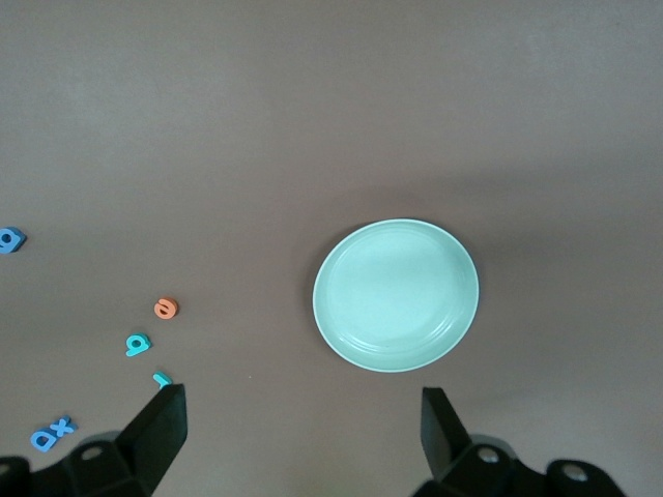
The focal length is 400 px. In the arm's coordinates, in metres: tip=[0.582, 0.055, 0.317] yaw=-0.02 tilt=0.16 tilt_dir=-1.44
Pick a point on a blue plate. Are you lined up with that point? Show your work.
Blue plate: at (397, 287)
Going straight down, the gripper lands at: (315, 228)
Error right in the picture ≈ 0.100 m
Error up in the picture ≈ -0.075 m
Picture right, in the arm's axes = (cos(yaw), sin(yaw)) = (cos(-0.02), sin(-0.02)) = (1.000, -0.020)
Picture up, in the arm's axes = (-sin(yaw), cos(yaw)) = (0.020, 1.000)
Move = error right × picture right + error up × picture up = 0.100 × (1.000, -0.020) + (-0.075) × (0.020, 1.000) = (0.099, -0.077) m
New position = tip + move = (0.582, 0.055) + (0.099, -0.077) = (0.681, -0.022) m
Distance to move = √(0.099² + (-0.077)²) = 0.125 m
Lined up (within 0.02 m)? 0.125 ≥ 0.02, so no
